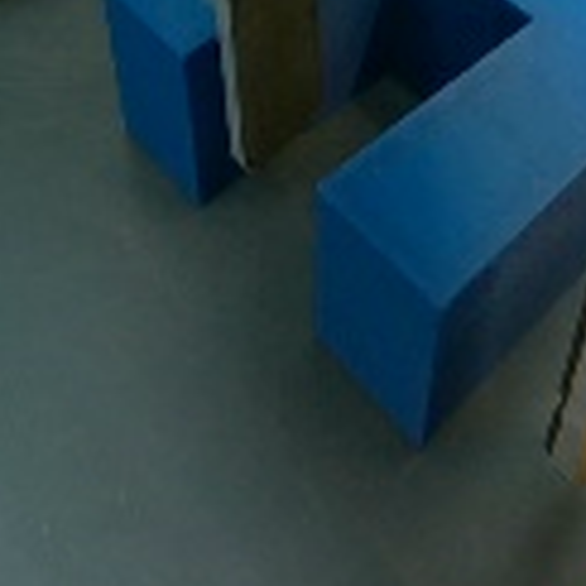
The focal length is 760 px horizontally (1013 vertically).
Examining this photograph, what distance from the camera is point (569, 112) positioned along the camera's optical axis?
0.150 metres

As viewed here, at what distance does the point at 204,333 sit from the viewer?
0.160m

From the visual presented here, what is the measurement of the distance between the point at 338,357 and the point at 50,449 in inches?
2.24

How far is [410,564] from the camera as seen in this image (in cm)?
13.0

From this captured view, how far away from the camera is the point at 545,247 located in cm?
14.3

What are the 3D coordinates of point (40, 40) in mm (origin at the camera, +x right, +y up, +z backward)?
(-67, 50, -216)

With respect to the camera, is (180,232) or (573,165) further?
(180,232)

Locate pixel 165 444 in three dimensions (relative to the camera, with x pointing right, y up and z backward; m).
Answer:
(-0.024, -0.022, -0.145)

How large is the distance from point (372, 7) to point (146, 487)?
0.107 m

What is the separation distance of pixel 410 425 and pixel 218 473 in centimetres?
3.7

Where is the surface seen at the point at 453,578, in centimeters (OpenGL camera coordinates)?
(2.8, -3.8, -12.8)

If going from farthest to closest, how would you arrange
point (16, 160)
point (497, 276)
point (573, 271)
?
point (16, 160) > point (573, 271) > point (497, 276)

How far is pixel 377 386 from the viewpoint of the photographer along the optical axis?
146mm

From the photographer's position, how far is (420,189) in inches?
5.40

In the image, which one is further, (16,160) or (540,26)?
(16,160)

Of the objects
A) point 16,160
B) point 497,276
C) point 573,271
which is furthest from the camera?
point 16,160

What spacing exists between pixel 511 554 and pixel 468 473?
0.049ft

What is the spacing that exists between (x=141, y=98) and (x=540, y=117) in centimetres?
8.9

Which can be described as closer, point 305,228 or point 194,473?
point 194,473

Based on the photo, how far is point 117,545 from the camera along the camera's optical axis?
0.438 feet

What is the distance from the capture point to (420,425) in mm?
139

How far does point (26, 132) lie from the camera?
0.196 metres

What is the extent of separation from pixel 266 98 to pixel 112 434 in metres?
0.066
